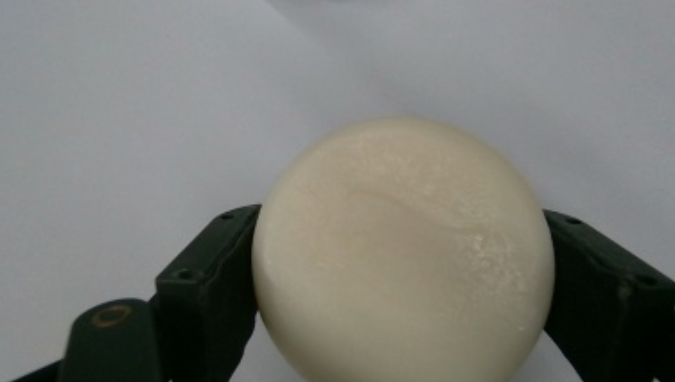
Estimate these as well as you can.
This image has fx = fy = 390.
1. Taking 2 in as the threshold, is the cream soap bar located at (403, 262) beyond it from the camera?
yes
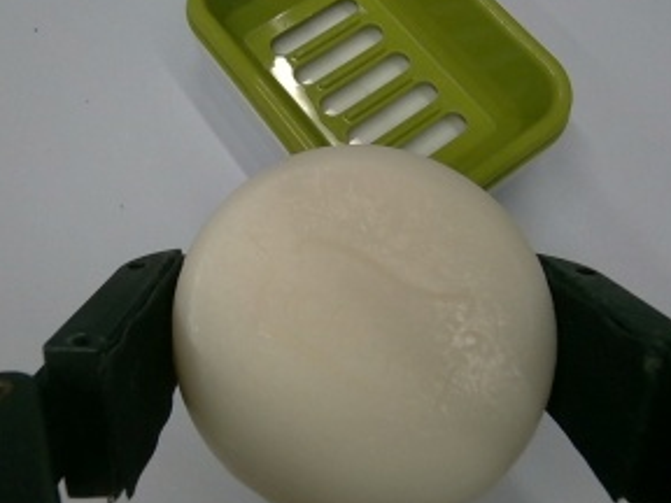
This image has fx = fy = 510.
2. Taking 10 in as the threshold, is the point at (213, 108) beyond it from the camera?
no
